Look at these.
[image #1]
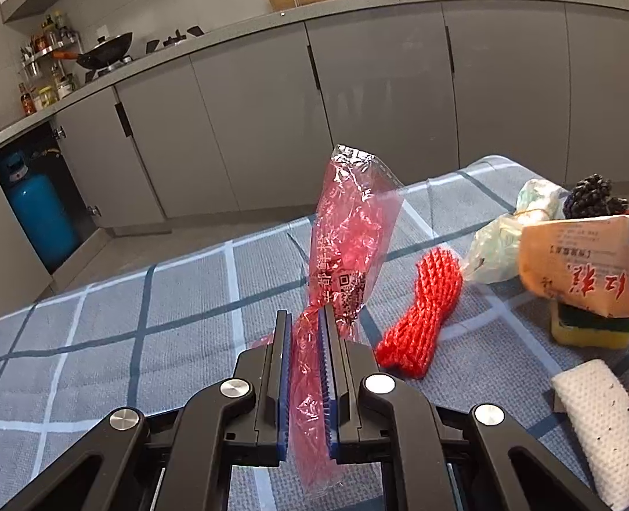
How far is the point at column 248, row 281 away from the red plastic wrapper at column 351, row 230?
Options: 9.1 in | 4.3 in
9.1 in
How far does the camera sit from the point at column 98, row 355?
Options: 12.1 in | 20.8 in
12.1 in
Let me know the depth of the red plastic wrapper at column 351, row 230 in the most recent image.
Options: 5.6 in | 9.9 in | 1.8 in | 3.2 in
5.6 in
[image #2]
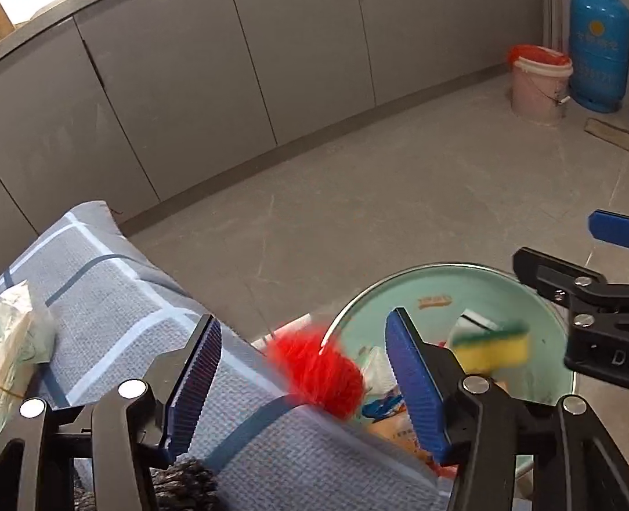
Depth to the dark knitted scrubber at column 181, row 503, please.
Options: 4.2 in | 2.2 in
4.2 in
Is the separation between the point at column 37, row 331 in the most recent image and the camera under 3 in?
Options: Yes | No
No
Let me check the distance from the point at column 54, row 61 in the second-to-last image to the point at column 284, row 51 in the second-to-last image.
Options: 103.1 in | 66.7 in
66.7 in
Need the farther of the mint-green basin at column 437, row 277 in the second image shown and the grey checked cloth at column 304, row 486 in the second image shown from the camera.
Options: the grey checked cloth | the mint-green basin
the mint-green basin
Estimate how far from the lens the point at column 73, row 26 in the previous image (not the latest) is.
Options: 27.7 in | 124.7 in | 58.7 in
58.7 in
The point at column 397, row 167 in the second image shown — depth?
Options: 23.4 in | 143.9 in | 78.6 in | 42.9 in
42.9 in
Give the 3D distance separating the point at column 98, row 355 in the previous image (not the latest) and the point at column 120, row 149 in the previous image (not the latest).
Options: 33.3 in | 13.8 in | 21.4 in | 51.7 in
51.7 in
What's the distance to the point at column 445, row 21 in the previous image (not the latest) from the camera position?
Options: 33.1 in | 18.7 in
33.1 in
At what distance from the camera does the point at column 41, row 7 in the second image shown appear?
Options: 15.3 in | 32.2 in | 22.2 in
32.2 in
